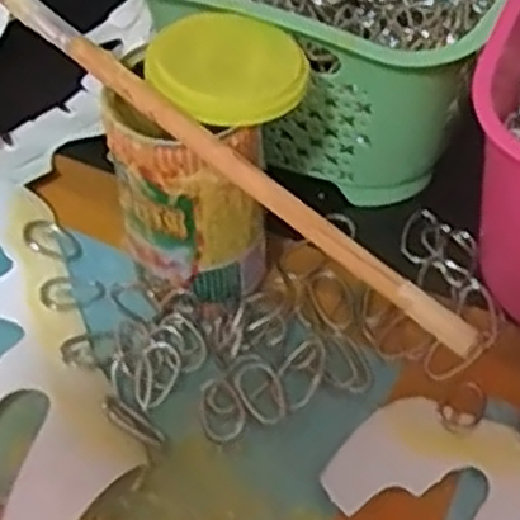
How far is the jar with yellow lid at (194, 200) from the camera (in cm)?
41.3
